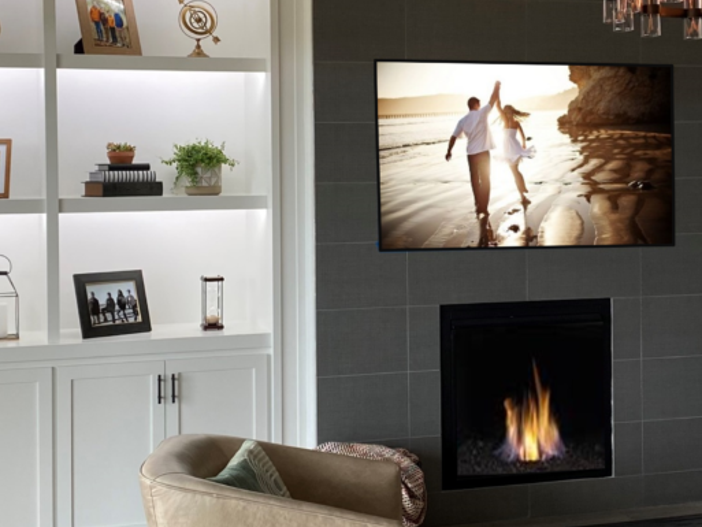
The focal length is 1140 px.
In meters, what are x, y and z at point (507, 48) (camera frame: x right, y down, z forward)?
(0.64, -0.88, 4.61)

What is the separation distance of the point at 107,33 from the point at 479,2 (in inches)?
58.7

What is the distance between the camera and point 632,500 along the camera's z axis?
491 centimetres

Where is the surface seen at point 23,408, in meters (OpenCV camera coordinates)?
(-1.21, 0.54, 4.38)

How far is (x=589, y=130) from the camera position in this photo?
471cm

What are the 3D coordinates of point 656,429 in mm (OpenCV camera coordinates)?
(1326, 721, 4901)

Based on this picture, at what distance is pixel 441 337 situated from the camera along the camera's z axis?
4.67 metres

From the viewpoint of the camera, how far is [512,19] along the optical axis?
15.1ft

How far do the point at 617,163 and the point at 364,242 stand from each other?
3.75 ft

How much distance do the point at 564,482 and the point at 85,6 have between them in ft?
9.07

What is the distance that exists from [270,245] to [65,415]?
1.00 metres

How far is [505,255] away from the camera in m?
4.70

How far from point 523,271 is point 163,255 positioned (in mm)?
1505

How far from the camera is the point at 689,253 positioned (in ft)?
15.9

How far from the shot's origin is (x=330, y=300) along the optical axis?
456cm

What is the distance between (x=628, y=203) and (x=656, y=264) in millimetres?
296

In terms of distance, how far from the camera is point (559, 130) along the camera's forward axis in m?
4.68

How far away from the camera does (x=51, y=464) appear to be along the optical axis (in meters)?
4.41
